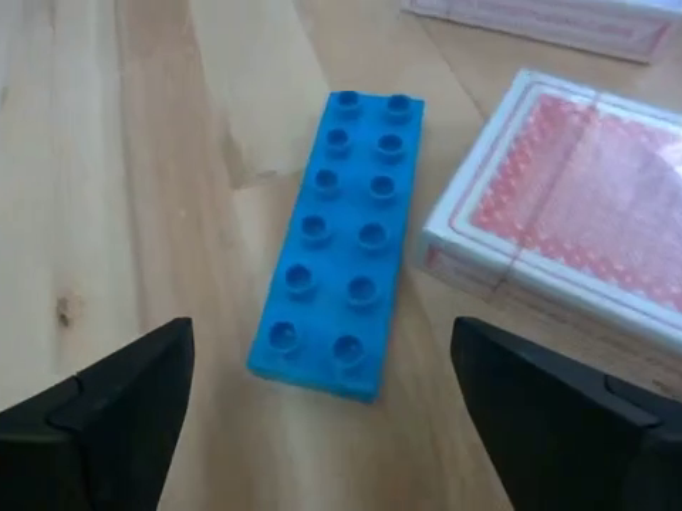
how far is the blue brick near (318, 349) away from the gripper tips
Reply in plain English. Measured at the fingertips, my distance to the blue brick near (318, 349) is 0.2 in.
